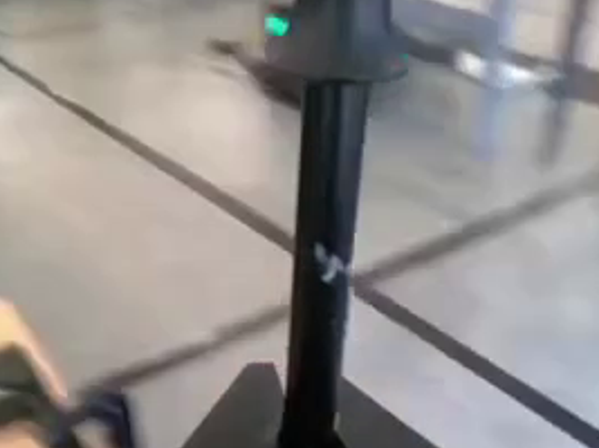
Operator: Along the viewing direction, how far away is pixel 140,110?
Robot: 374cm
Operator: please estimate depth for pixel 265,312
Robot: 219cm
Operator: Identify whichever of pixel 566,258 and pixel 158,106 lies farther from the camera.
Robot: Pixel 158,106
